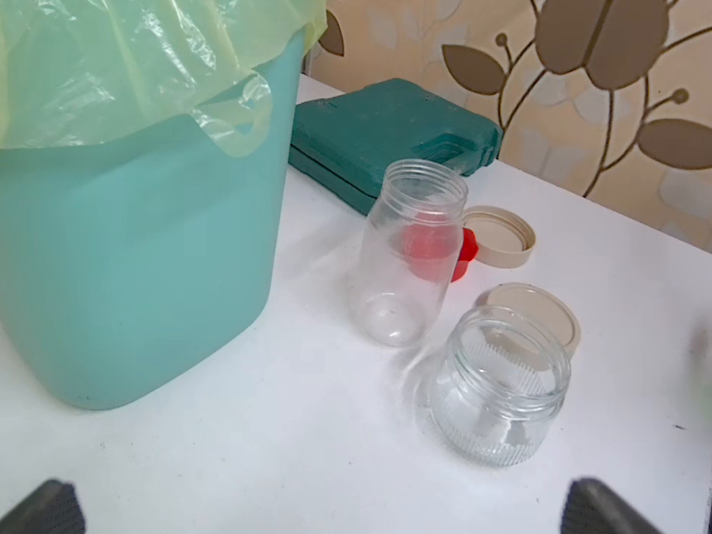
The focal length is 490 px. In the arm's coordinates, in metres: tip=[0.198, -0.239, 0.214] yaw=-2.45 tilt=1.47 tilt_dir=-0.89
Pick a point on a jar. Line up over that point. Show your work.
Jar: pixel (400, 276)
Going straight down, the gripper lands: below the picture
Error right in the picture ≈ 0.073 m
Error up in the picture ≈ 0.236 m
Picture right, in the arm's axes = (cos(yaw), sin(yaw)) = (cos(-2.45), sin(-2.45)) = (-0.770, -0.638)
Picture up, in the arm's axes = (-sin(yaw), cos(yaw)) = (0.638, -0.770)
Move = error right × picture right + error up × picture up = 0.073 × (-0.770, -0.638) + 0.236 × (0.638, -0.770) = (0.094, -0.228) m
New position = tip + move = (0.198, -0.239) + (0.094, -0.228) = (0.292, -0.467) m
Length of the move = √(0.094² + (-0.228)²) = 0.247 m
Lined up before the move (within 0.02 m)? 0.247 ≥ 0.02, so no
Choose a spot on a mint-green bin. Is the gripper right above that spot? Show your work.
Mint-green bin: pixel (121, 237)
Going straight down, the gripper lands: below the picture
Error right in the picture ≈ -0.096 m
Error up in the picture ≈ 0.154 m
Picture right, in the arm's axes = (cos(yaw), sin(yaw)) = (cos(-2.45), sin(-2.45)) = (-0.770, -0.638)
Picture up, in the arm's axes = (-sin(yaw), cos(yaw)) = (0.638, -0.770)
Move = error right × picture right + error up × picture up = -0.096 × (-0.770, -0.638) + 0.154 × (0.638, -0.770) = (0.172, -0.057) m
New position = tip + move = (0.198, -0.239) + (0.172, -0.057) = (0.370, -0.296) m
Length of the move = √(0.172² + (-0.057)²) = 0.181 m
Lined up (within 0.02 m)? 0.181 ≥ 0.02, so no
